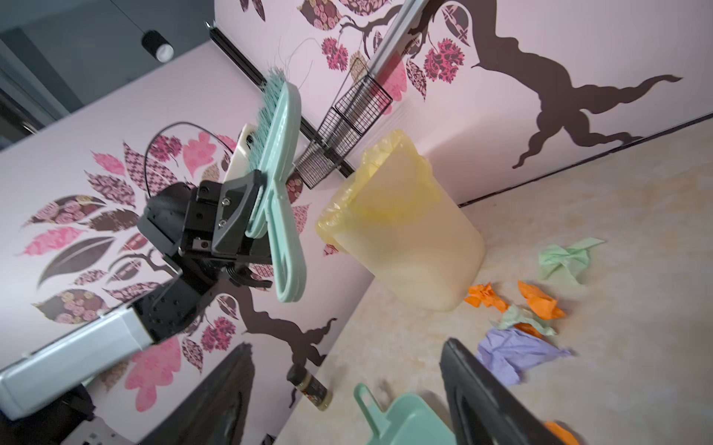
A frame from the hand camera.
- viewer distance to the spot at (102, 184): 0.659 m.
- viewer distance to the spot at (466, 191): 0.705 m.
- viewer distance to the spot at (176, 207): 0.290 m.
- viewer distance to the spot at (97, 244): 0.630 m.
